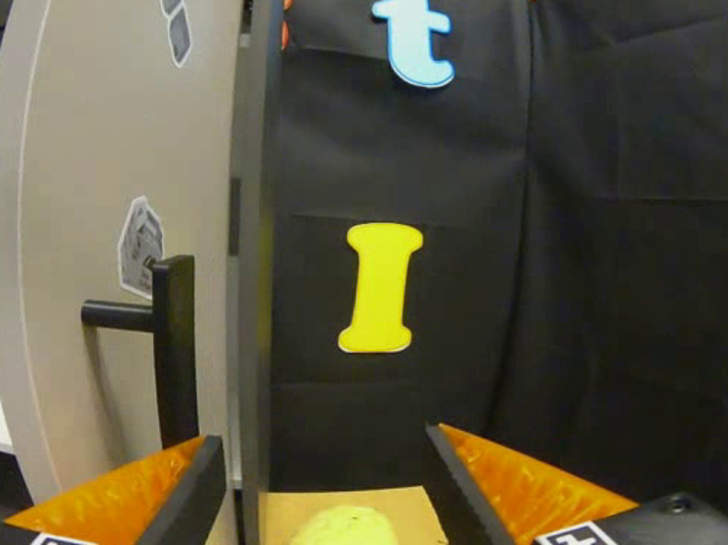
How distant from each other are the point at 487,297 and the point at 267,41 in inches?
34.86

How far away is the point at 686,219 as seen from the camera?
0.678 metres

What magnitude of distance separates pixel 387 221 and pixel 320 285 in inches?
8.08

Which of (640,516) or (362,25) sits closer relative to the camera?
(640,516)

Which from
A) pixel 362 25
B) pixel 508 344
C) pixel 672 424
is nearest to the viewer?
pixel 672 424

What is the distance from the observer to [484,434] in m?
1.149

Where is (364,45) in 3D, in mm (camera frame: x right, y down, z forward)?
(12, -557, 896)

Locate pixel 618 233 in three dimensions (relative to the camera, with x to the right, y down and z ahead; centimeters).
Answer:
(51.2, -7.5, 82.4)

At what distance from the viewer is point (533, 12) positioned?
99.1cm

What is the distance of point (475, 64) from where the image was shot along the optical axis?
985 mm

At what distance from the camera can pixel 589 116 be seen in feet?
2.841

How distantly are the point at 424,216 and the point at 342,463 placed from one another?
26.82 inches

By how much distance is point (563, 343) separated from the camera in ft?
3.118

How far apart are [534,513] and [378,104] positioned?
3.137ft

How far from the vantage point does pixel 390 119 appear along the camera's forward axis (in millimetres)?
936

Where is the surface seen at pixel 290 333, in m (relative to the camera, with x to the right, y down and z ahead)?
(-0.150, 0.145, 0.943)

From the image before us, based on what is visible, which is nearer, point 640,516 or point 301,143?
point 640,516

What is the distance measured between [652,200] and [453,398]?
0.682 meters

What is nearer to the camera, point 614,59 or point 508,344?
point 614,59

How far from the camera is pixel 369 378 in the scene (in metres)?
1.011

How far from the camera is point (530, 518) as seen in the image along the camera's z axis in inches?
3.47

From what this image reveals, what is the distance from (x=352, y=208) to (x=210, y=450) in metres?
0.835

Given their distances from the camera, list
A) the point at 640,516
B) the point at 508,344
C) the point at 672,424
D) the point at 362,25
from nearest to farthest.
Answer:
the point at 640,516, the point at 672,424, the point at 362,25, the point at 508,344
